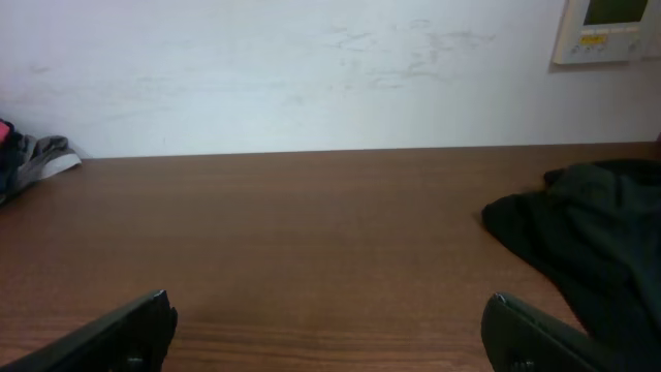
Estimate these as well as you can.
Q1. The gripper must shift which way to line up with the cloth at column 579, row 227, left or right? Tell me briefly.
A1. Confirmed: right.

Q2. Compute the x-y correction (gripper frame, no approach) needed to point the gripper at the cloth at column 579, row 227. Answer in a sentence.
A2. The gripper should go 10.7 inches to the right and 4.7 inches down.

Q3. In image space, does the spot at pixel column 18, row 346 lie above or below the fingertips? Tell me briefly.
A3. The spot at pixel column 18, row 346 appears below the fingertips in the frame.

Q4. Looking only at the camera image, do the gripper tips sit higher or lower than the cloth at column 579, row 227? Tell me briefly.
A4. The gripper tips are lower in the camera image.

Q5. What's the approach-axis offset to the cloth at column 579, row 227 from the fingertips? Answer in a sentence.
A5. It's 9.4 inches.

